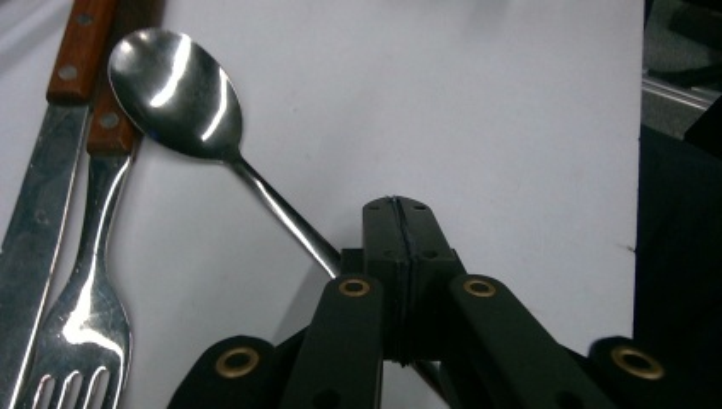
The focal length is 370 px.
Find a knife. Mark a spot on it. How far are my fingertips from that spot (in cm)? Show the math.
Where the fingertips would meet: at (392, 229), depth ≈ 11.4 cm
Knife: at (28, 254), depth ≈ 10.7 cm
Forward = object depth − fingertip depth = 10.7 − 11.4 = -0.7 cm
Right of the fingertips ≈ -10.6 cm
Down from the fingertips ≈ 0.7 cm
Total distance = √(forward² + right² + down²) = √((-0.7)² + (-10.6)² + 0.7²) = 10.6 cm
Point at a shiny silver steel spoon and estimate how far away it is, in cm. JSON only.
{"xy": [174, 91], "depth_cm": 12.4}
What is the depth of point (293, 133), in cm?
13.7
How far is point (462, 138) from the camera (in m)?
0.14
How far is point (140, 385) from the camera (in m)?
0.10
